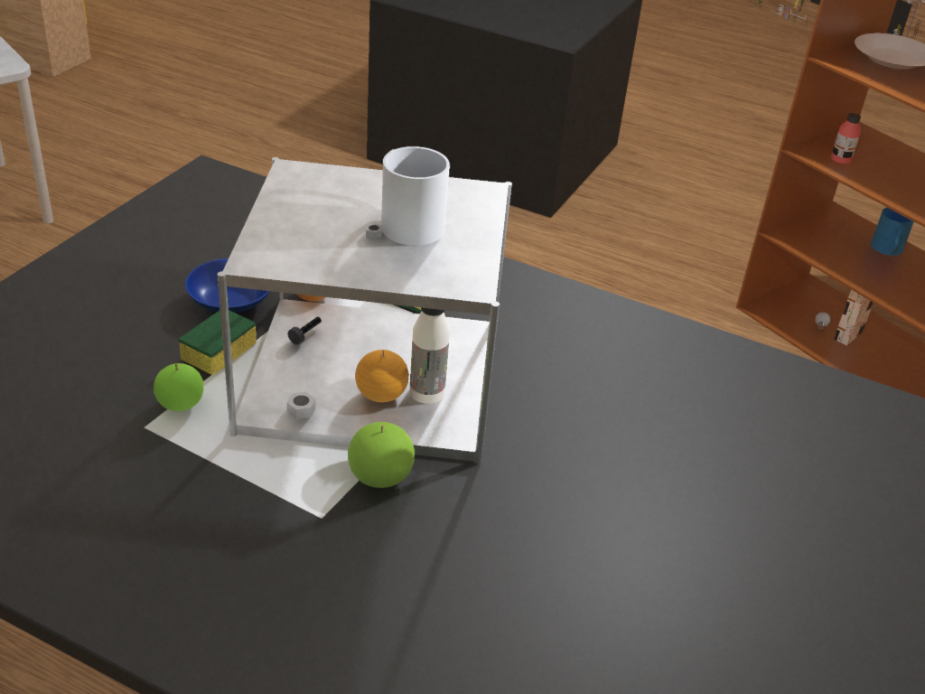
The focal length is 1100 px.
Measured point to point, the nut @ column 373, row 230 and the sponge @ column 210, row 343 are 0.31m apart.
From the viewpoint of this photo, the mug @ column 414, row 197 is 1.28m away.
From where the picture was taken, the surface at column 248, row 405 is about 1.42m away.
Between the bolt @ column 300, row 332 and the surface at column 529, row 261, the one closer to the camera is the bolt @ column 300, row 332.
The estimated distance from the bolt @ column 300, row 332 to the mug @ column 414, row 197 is 0.32m.
